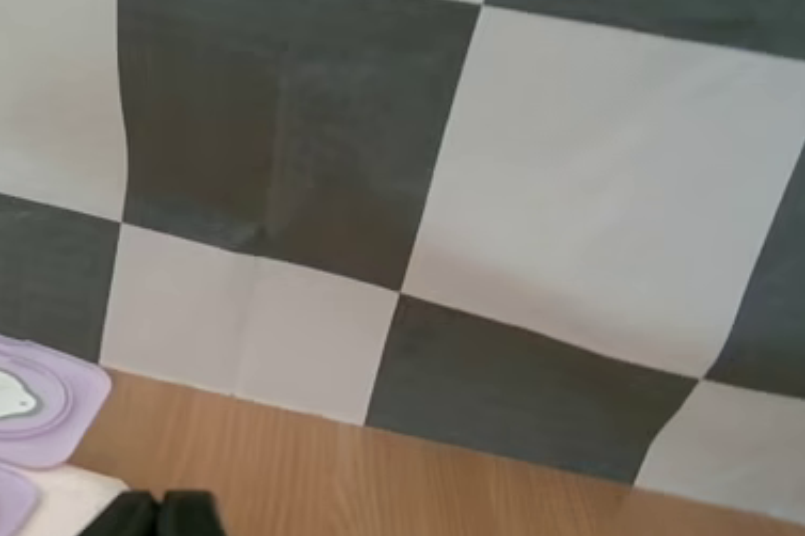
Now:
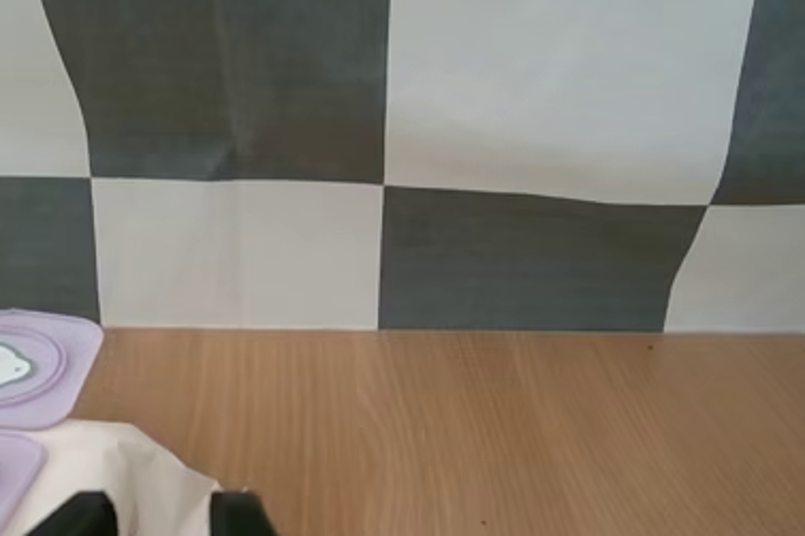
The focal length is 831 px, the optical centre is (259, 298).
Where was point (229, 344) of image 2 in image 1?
[218, 410]
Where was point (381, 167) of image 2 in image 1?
[401, 276]
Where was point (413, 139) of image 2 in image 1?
[438, 258]
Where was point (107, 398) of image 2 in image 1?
[93, 440]
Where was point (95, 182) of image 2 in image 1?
[124, 228]
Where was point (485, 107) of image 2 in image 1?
[512, 243]
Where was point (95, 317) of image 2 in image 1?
[96, 358]
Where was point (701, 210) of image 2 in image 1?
[692, 381]
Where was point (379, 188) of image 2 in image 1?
[394, 295]
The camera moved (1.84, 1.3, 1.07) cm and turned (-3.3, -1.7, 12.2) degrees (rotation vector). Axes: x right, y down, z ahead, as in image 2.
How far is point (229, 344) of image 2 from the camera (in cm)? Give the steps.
Same point in image 1: (218, 410)
Lens distortion: small
Without the rotation = (218, 410) rotated by (3.3, 1.7, -12.2) degrees = (262, 365)
Disparity in x = 262 - 229 = 33 px
Pixels from centre = 262 - 259 = 3 px
Depth = (focal length * move right - pixels from centre * move ahead) / disparity = (831 * 1.84 - 3 * 1.07) / 33 = (1529.04 - 3.21) / 33 = 1525.83 / 33 = 46.2 cm
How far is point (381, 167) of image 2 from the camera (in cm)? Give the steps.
Same point in image 1: (401, 276)
Lens distortion: small
Without the rotation = (401, 276) rotated by (3.3, 1.7, -12.2) degrees = (414, 196)
Disparity in x = 414 - 381 = 33 px
Pixels from centre = 414 - 259 = 155 px
Depth = (focal length * move right - pixels from centre * move ahead) / disparity = (831 * 1.84 - 155 * 1.07) / 33 = (1529.04 - 165.85) / 33 = 1363.19 / 33 = 41.3 cm
